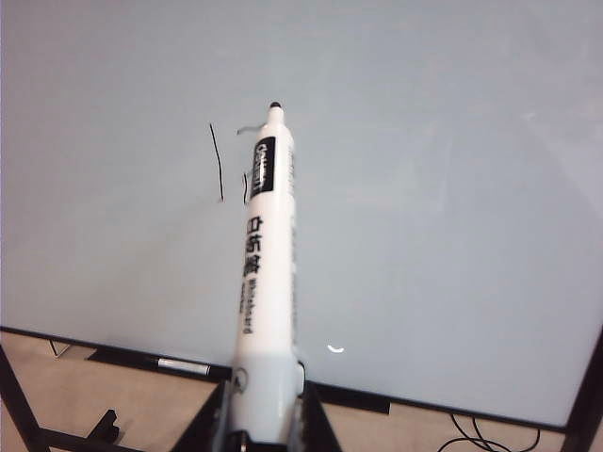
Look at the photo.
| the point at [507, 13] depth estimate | 441 millimetres |
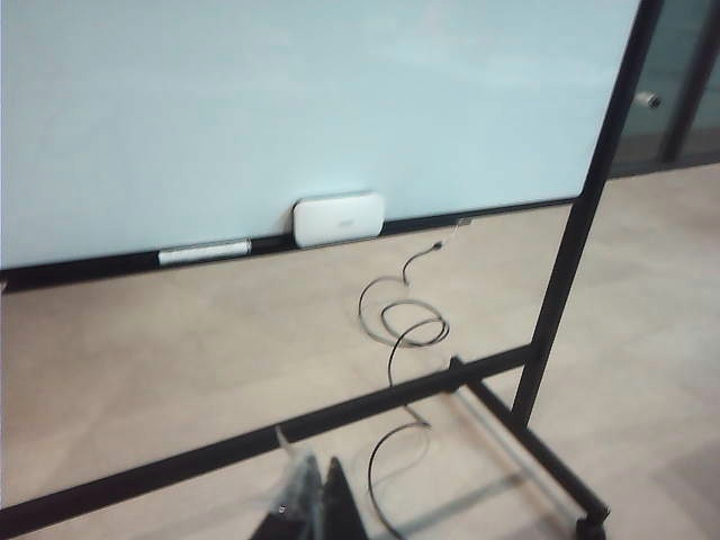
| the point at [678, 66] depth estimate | 3055 millimetres |
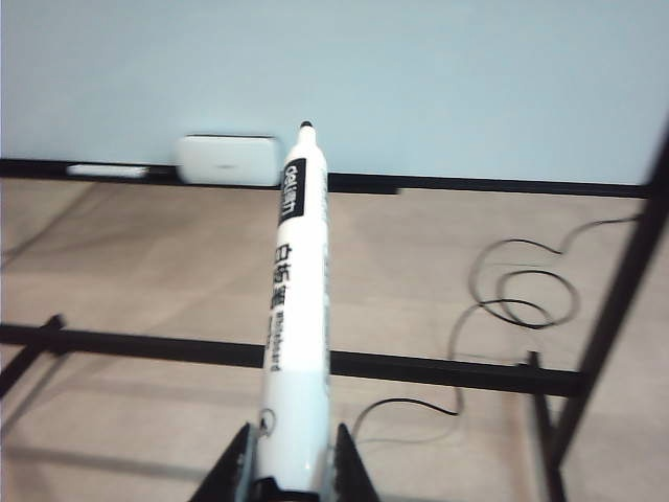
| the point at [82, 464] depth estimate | 1049 millimetres |
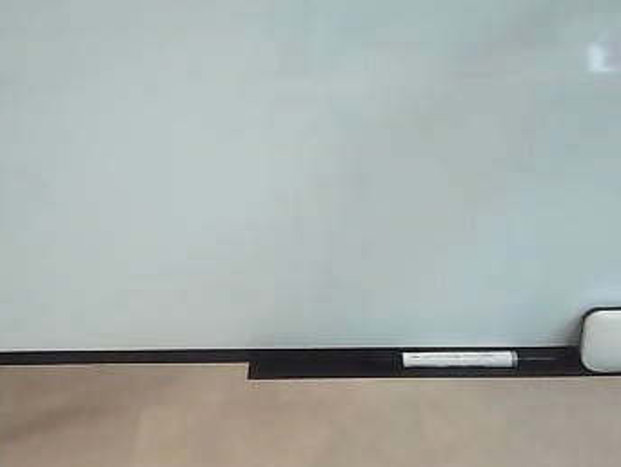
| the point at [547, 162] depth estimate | 748 millimetres |
